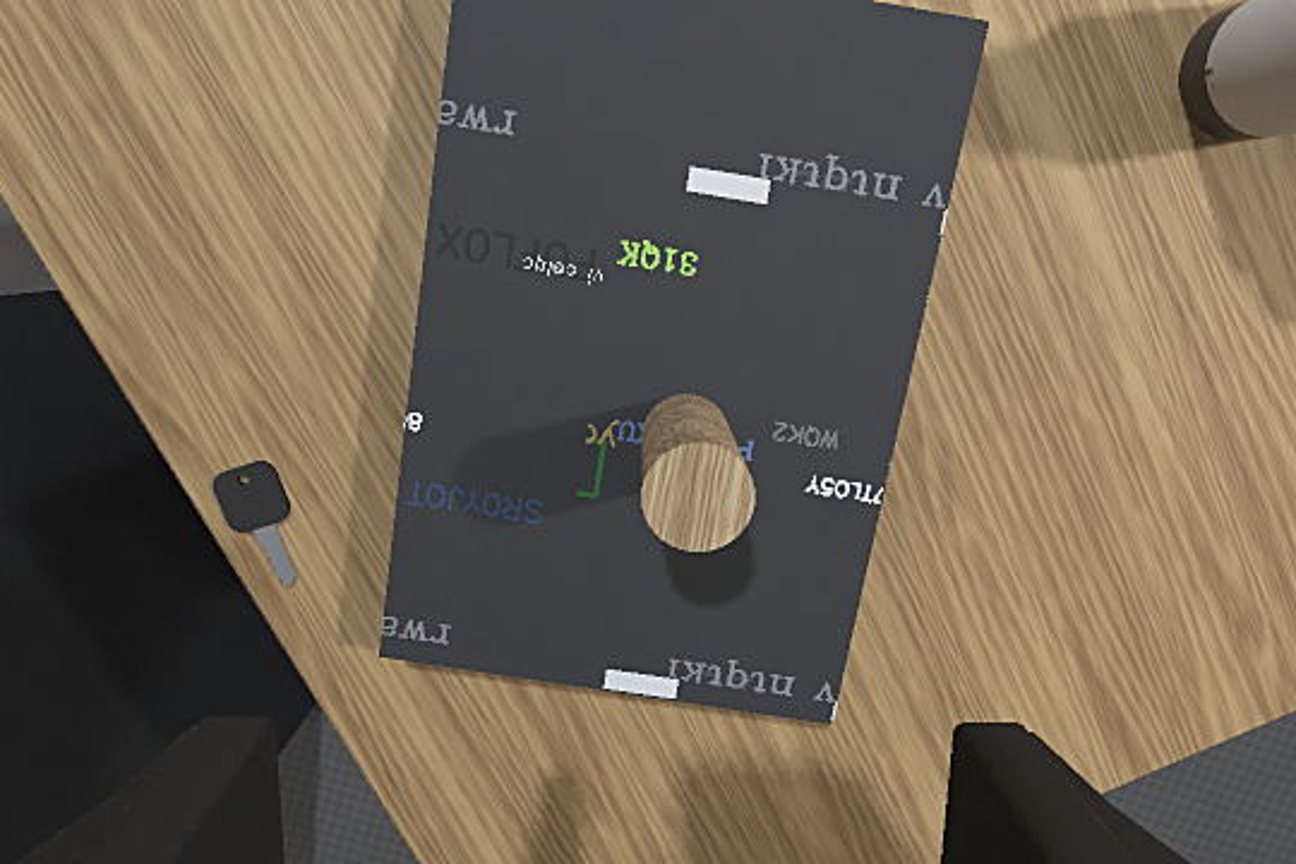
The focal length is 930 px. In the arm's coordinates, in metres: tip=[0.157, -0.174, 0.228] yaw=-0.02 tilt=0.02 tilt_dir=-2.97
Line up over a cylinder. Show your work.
Cylinder: at (694, 476)
Spot straight below the gripper: (632, 464)
Gap right in the image: about 0.016 m
Gap up in the image: about 0.015 m
Image right, in the arm's axes = (cos(yaw), sin(yaw)) = (cos(-0.02), sin(-0.02)) = (1.000, -0.020)
Image up, in the arm's axes = (-sin(yaw), cos(yaw)) = (0.020, 1.000)
Move = gap right * image right + gap up * image up = 0.016 * (1.000, -0.020) + 0.015 * (0.020, 1.000) = (0.016, 0.015) m
Target = tip + move = (0.157, -0.174) + (0.016, 0.015) = (0.173, -0.159) m
Length of the move = sqrt(0.016^2 + 0.015^2) = 0.022 m
Lined up before the move (within 0.02 m)? 0.022 >= 0.02, so no
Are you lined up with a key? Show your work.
Key: at (258, 510)
Spot straight below the gripper: (632, 464)
Gap right in the image: about -0.132 m
Gap up in the image: about -0.025 m
Image right, in the arm's axes = (cos(yaw), sin(yaw)) = (cos(-0.02), sin(-0.02)) = (1.000, -0.020)
Image up, in the arm's axes = (-sin(yaw), cos(yaw)) = (0.020, 1.000)
Move = gap right * image right + gap up * image up = -0.132 * (1.000, -0.020) + (-0.025) * (0.020, 1.000) = (-0.133, -0.022) m
Target = tip + move = (0.157, -0.174) + (-0.133, -0.022) = (0.024, -0.196) m
Length of the move = sqrt((-0.133)^2 + (-0.022)^2) = 0.135 m
Lined up (within 0.02 m)? 0.135 >= 0.02, so no
